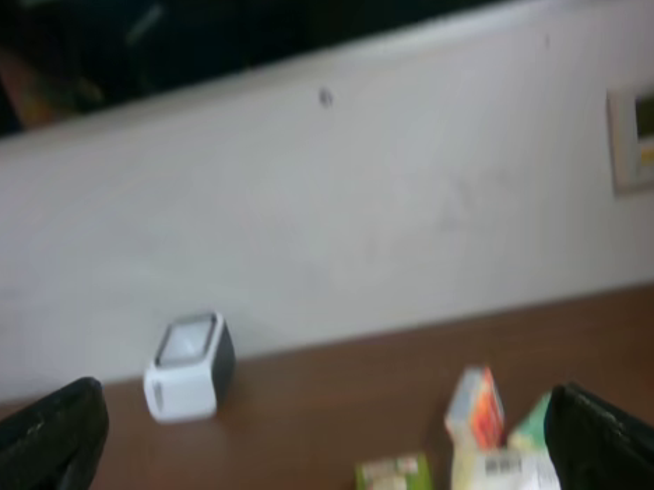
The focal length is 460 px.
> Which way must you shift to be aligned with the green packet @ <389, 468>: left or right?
right
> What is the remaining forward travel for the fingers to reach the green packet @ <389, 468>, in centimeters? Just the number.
15.8
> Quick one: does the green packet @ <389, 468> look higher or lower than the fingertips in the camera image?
lower
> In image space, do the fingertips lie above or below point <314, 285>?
below
